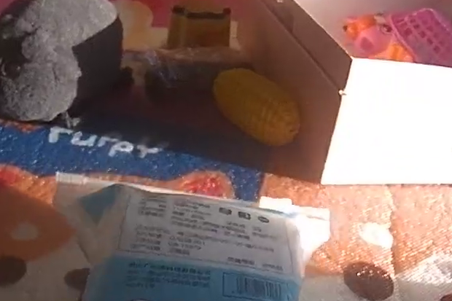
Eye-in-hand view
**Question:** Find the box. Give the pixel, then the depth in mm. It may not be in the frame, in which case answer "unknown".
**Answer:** x=438, y=80, 236 millimetres

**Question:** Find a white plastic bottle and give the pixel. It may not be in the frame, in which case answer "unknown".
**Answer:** unknown

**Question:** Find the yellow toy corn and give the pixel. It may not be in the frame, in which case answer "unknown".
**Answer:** x=256, y=106

